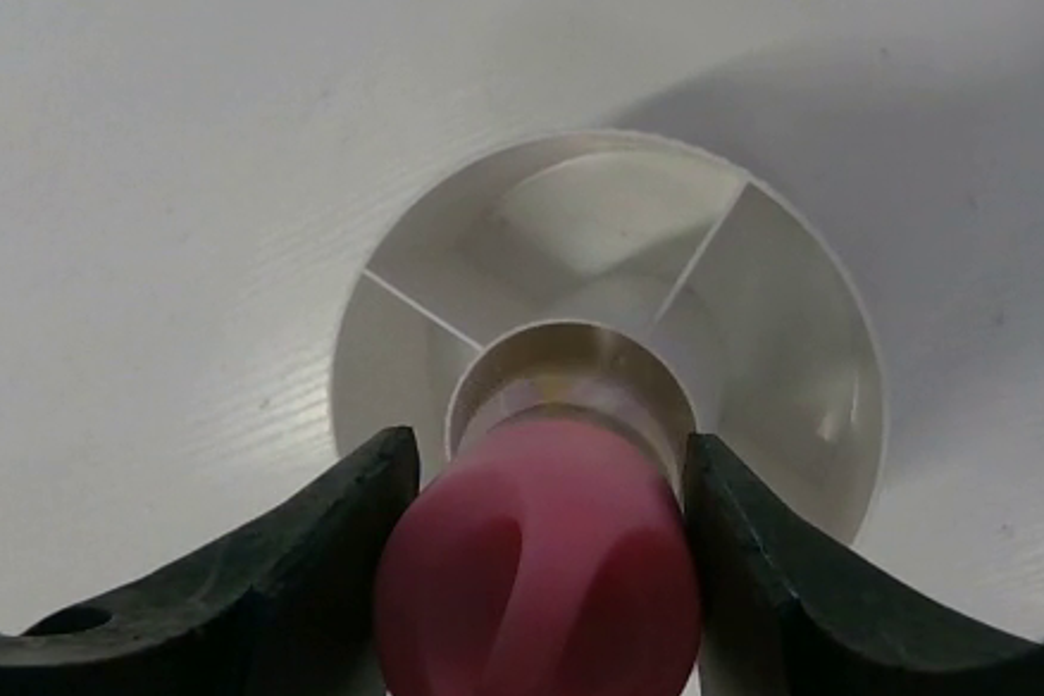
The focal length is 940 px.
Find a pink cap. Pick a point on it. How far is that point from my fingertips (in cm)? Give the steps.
Where the fingertips would meet: at (546, 454), depth: about 14.9 cm
Pink cap: at (539, 601), depth: about 10.6 cm
Ahead = object depth - fingertip depth = 10.6 - 14.9 = -4.3 cm
Right of the fingertips: about 0.1 cm
Down from the fingertips: about 1.1 cm
Straight-line distance = sqrt(ahead^2 + right^2 + down^2) = sqrt((-4.3)^2 + 0.1^2 + 1.1^2) = 4.4 cm
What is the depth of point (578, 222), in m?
0.312
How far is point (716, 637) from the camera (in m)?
0.109
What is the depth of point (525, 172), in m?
0.297
